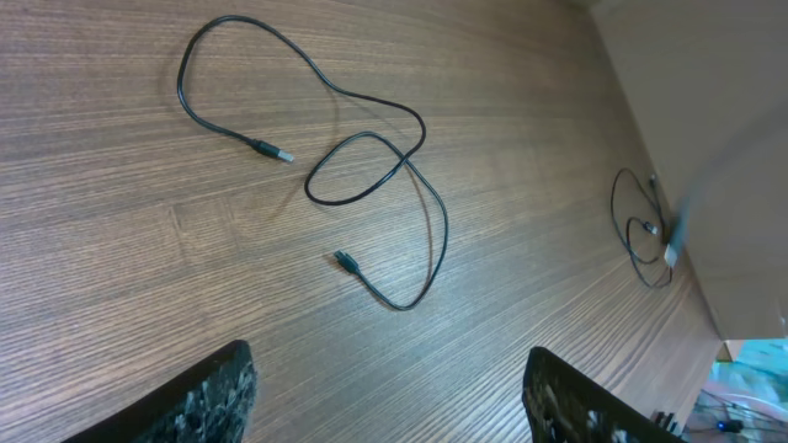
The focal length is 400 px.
Is the smaller plug seen at (346, 260) still farther away than 300 millimeters along the line the tool tip is pointing? True or false?
False.
does the gripper need to shift right to line up with the smaller plug seen at (346, 260)
True or false?
False.
